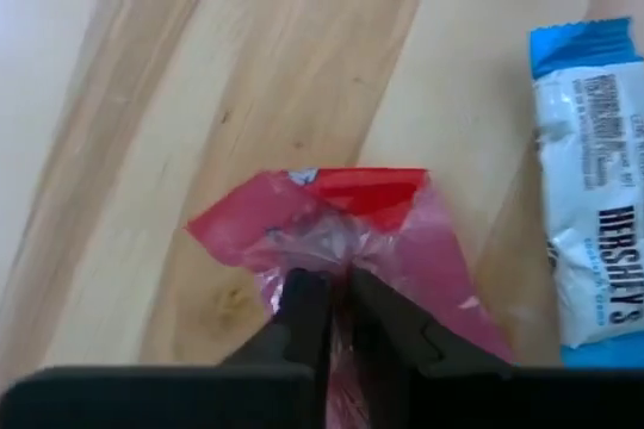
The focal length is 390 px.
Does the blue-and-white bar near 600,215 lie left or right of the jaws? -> right
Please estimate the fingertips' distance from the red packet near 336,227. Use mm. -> 17
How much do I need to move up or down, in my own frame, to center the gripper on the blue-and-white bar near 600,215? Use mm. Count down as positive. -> -23
